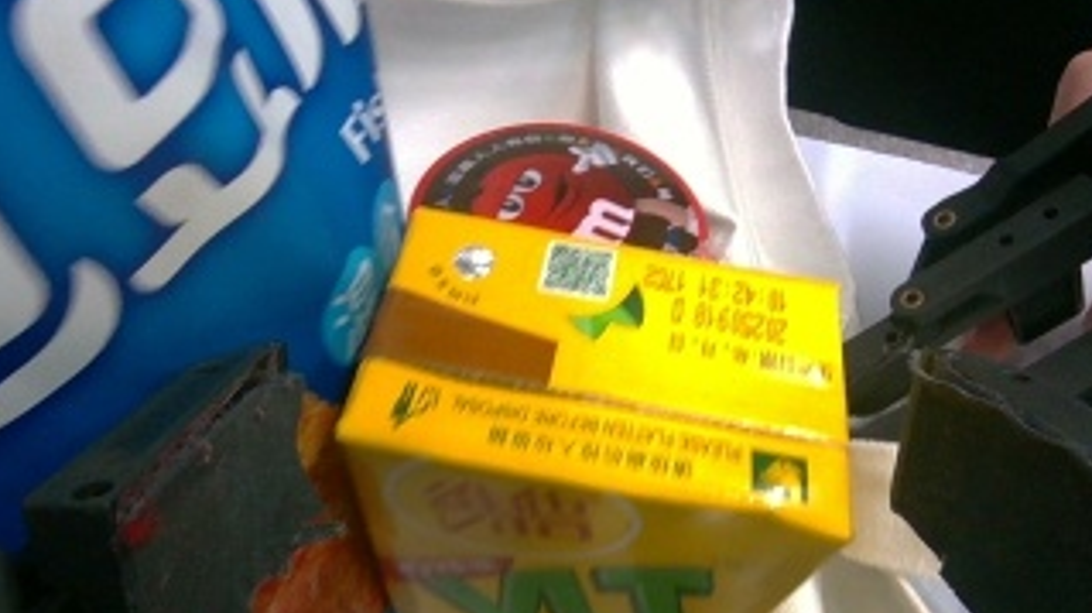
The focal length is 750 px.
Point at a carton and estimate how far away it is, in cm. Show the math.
Position in the image: (593, 436)
Edge pixels: (342, 414), (847, 510)
Span in pixels = sqrt((847 - 342)^2 + (510 - 414)^2) = 514 px
Real span ≈ 6.2 cm
Depth = focal length * real span / span in pixels = 750 * 6.2 / 514 = 9.0 cm
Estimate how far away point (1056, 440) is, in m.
0.068
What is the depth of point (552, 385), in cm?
9.5
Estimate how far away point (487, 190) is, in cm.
16.0
